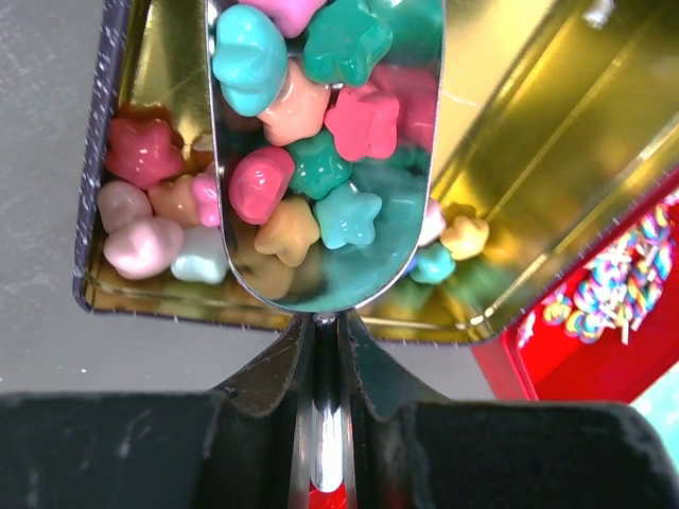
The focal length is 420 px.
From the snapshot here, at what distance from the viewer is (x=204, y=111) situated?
151 millimetres

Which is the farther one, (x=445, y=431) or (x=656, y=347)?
(x=656, y=347)

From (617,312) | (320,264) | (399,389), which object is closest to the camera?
(399,389)

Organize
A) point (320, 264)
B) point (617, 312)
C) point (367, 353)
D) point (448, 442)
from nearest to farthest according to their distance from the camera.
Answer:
point (448, 442) → point (367, 353) → point (320, 264) → point (617, 312)

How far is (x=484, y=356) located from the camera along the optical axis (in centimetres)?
27.3

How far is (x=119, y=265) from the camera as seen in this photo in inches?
4.99

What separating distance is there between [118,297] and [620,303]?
0.350m

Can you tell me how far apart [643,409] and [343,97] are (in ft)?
1.550

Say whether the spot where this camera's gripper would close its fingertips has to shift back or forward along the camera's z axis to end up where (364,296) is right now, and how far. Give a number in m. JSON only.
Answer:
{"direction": "back", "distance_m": 0.025}

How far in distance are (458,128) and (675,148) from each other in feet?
0.264

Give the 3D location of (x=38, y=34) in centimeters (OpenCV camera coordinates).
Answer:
(-9.2, -6.9, 12.6)

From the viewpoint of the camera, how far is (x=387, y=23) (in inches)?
4.30

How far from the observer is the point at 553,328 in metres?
0.322

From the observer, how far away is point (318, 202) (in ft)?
0.425

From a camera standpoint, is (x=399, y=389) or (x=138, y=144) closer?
(x=399, y=389)

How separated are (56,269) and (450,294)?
16.8cm

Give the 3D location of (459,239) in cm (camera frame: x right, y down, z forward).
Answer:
(5.4, -0.8, 18.5)

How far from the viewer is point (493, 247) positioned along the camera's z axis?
0.193 m

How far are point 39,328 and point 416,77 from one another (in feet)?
0.555

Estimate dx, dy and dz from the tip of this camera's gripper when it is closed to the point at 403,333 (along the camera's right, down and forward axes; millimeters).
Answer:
(32, 13, 31)

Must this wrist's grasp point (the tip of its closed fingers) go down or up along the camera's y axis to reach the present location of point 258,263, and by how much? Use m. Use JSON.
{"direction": "up", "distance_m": 0.019}

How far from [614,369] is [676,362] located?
0.041 meters

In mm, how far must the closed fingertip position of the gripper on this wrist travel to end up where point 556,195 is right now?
106

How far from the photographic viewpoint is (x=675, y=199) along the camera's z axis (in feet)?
0.911

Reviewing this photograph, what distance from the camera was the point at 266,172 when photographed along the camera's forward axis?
113 millimetres

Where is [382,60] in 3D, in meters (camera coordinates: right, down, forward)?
(0.012, -0.054, 0.114)
